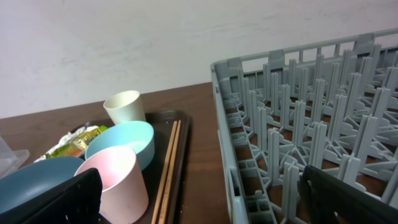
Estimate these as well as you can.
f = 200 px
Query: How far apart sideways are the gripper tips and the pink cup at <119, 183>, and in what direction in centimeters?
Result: left 8.4 cm
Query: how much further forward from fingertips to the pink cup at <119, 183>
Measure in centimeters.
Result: 9.0 cm
